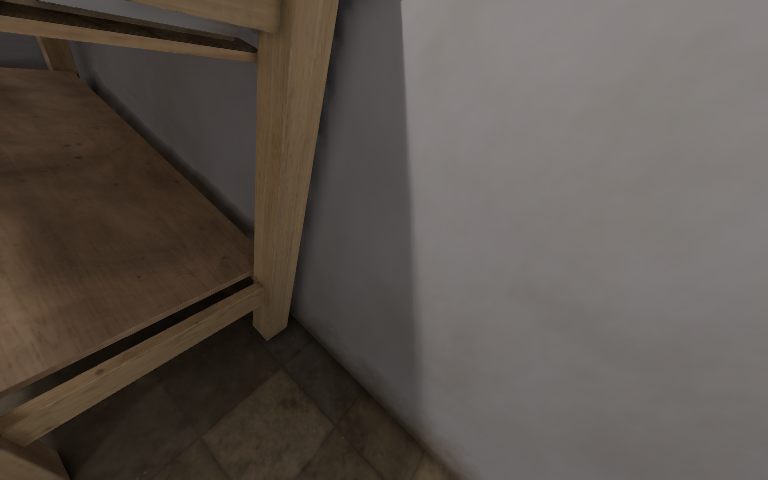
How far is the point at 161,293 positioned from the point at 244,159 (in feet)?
1.18

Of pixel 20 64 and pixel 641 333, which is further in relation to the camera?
pixel 20 64

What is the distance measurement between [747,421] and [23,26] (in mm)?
805

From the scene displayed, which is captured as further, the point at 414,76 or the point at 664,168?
the point at 414,76

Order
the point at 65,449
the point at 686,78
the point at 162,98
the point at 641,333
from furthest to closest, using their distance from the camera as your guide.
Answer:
the point at 162,98
the point at 65,449
the point at 641,333
the point at 686,78

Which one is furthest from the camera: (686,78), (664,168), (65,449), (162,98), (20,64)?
(20,64)

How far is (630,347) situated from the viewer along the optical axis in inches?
13.37

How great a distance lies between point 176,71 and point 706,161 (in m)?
1.05

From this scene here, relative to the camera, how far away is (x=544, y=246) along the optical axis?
0.35 meters

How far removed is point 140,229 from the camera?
2.121 ft

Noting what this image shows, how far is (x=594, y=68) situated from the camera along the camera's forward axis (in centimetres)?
26.7

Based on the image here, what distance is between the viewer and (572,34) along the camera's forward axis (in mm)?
267

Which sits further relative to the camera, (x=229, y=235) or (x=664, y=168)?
(x=229, y=235)

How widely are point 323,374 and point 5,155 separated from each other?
0.99 m

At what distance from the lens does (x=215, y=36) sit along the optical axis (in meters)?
0.34

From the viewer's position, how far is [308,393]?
719mm

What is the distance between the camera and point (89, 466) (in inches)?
20.22

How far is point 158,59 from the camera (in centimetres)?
76.3

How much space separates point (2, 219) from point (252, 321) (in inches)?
21.74

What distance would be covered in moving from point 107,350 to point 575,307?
0.99m

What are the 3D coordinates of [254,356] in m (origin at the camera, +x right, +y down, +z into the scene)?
(-0.357, 0.321, 0.746)

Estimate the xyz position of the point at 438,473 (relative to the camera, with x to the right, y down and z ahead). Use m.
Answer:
(0.136, 0.584, 0.676)

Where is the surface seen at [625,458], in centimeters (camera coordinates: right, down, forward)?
(35.5, 32.1, 39.7)
